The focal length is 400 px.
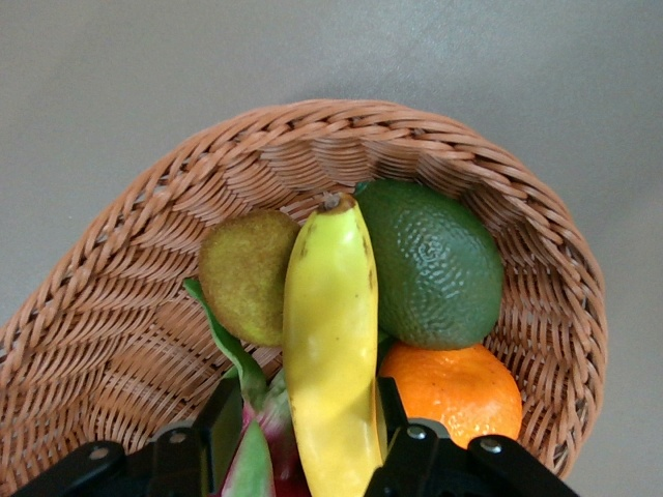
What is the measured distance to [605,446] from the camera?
264 millimetres

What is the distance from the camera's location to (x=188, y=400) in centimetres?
24.6

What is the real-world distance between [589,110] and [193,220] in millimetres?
216

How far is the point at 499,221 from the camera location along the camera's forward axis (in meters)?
0.173

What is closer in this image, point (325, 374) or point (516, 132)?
point (325, 374)

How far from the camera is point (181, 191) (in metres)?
0.160

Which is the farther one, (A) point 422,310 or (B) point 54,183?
(B) point 54,183

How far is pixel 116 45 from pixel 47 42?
0.119ft

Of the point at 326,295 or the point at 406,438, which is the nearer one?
the point at 406,438

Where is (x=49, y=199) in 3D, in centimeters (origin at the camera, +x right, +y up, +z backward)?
(-16.3, 2.9, -22.7)

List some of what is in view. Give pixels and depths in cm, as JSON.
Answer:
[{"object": "banana", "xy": [332, 352], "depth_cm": 14.8}]

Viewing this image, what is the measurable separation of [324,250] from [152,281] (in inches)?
4.34

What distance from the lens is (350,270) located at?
0.142 m

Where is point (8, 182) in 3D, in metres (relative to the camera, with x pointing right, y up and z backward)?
(-0.184, 0.038, -0.225)

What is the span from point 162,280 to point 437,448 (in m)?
0.159

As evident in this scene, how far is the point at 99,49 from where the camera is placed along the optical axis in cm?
20.9

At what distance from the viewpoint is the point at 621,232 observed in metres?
0.232

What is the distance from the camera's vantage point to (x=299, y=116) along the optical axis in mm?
153
